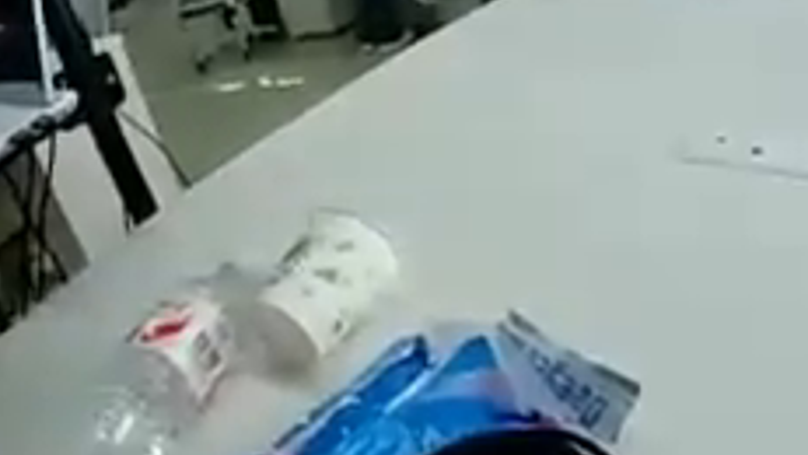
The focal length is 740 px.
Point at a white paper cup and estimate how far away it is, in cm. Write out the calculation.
Position in the image: (334, 274)
Opposite edges: (267, 350), (373, 229)
Apparent size = √((373 − 267)² + (350 − 229)²) = 161 px
Real size ≈ 9.5 cm
Distance = focal length × real size ÷ apparent size = 740 × 9.5 ÷ 161 = 43.7 cm
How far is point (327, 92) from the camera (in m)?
3.363
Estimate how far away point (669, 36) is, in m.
0.789
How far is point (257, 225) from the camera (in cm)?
61.1
